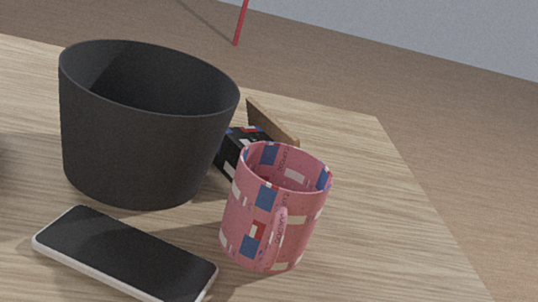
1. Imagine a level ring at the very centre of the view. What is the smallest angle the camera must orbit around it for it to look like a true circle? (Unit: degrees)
64
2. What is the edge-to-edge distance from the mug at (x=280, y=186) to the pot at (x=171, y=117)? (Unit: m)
0.03
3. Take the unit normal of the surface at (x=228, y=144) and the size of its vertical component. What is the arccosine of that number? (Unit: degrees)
89
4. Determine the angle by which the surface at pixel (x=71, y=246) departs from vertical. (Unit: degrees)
90
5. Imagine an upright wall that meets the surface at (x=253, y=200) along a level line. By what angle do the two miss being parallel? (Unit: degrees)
0
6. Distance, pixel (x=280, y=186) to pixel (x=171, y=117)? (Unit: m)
0.14
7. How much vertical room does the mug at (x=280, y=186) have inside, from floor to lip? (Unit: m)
0.08
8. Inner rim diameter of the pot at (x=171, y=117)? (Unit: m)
0.17
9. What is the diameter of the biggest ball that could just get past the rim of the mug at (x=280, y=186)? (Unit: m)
0.08
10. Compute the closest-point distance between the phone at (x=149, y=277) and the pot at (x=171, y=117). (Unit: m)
0.02
